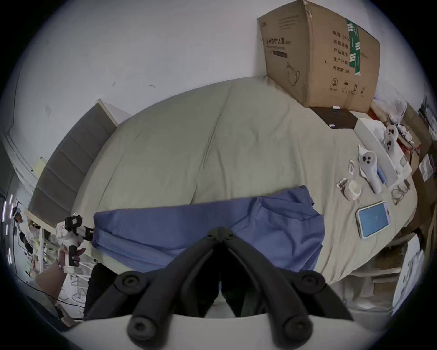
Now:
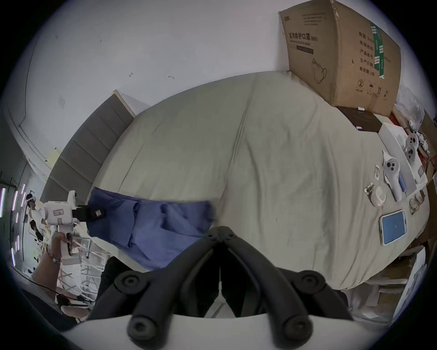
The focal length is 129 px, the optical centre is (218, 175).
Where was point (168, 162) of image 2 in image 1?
[145, 169]
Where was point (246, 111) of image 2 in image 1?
[218, 118]
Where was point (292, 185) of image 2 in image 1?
[258, 185]
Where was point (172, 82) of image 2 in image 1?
[153, 91]
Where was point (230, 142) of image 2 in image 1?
[201, 148]
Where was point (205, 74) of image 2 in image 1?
[185, 82]
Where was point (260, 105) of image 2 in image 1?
[232, 111]
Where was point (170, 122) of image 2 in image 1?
[149, 131]
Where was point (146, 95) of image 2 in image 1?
[128, 104]
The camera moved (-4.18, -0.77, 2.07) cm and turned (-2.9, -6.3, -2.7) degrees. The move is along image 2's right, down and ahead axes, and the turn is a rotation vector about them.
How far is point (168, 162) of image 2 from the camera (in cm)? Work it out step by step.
Same point in image 1: (145, 169)
Lens distortion: too large to triangulate
Depth by eye ≈ 43.2 cm
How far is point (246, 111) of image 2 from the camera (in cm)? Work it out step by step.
Same point in image 1: (218, 118)
Lens distortion: too large to triangulate
Depth by eye ≈ 45.8 cm
